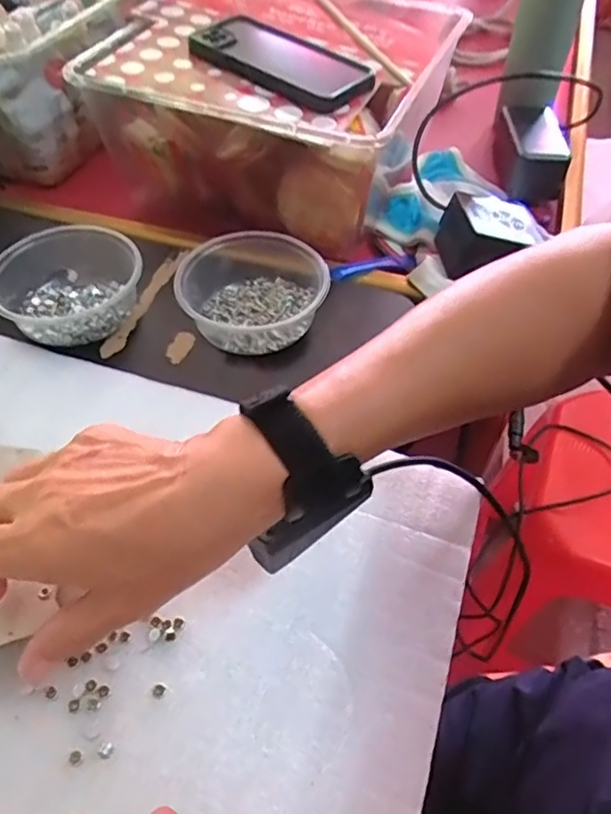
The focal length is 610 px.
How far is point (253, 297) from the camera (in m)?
0.44
